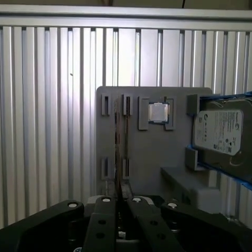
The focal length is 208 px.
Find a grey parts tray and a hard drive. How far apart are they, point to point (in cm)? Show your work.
Grey parts tray: at (153, 152), depth ~ 36.7 cm
Hard drive: at (227, 136), depth ~ 27.1 cm
Offset across the image ~ 8.0 cm
Depth offset = 36.7 - 27.1 = 9.6 cm
Total distance = sqrt(offset across the image**2 + depth offset**2) = sqrt(8.0**2 + 9.6**2) = 12.5 cm
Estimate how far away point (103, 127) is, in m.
0.360
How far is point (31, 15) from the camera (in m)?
0.353
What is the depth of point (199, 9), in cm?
35.7
